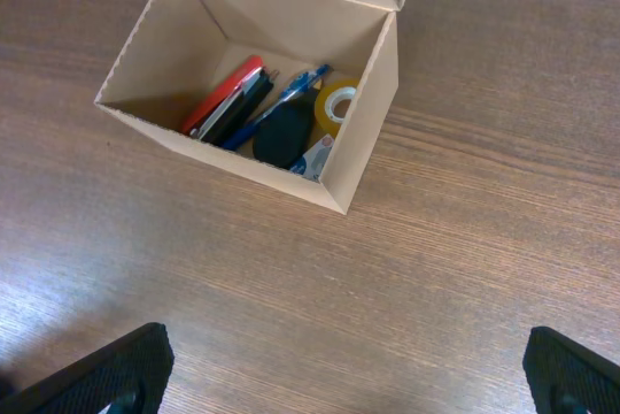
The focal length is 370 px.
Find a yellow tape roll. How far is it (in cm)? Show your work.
Position in the image: (338, 92)
Endpoints: (322, 126), (342, 81)
Size in pixels = sqrt((342 - 322)**2 + (126 - 81)**2) = 49 px
Real size ~ 4.7 cm
Distance = focal length * real size / size in pixels = 370 * 4.7 / 49 = 35.5 cm
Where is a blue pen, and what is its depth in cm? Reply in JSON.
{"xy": [308, 79], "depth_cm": 35.6}
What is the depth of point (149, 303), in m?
0.345
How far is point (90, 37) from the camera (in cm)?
42.3
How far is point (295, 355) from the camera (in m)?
0.316
